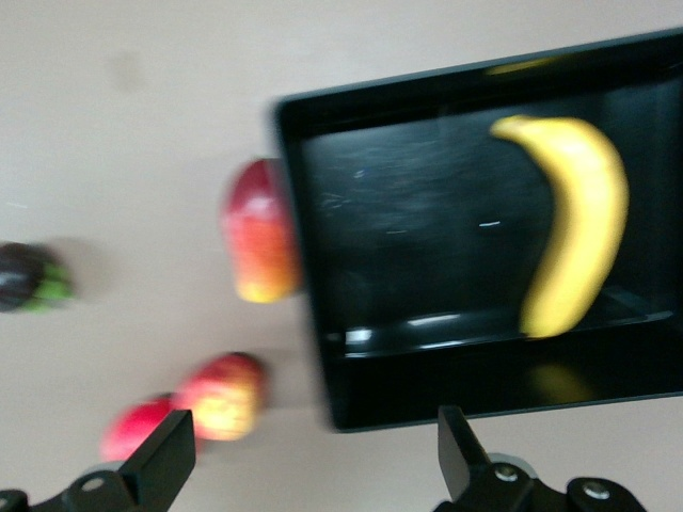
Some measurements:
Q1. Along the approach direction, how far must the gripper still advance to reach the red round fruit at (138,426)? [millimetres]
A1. That'd be 193 millimetres.

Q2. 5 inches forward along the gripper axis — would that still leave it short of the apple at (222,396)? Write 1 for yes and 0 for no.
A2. 1

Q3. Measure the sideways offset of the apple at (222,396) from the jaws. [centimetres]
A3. Approximately 9.4 centimetres left.

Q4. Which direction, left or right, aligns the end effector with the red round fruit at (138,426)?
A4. It's left for the red round fruit at (138,426).

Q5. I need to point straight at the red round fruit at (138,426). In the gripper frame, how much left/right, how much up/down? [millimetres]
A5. You'd move 174 millimetres left and 103 millimetres down.

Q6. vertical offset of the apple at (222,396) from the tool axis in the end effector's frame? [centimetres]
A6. The gripper should go 7.0 centimetres down.

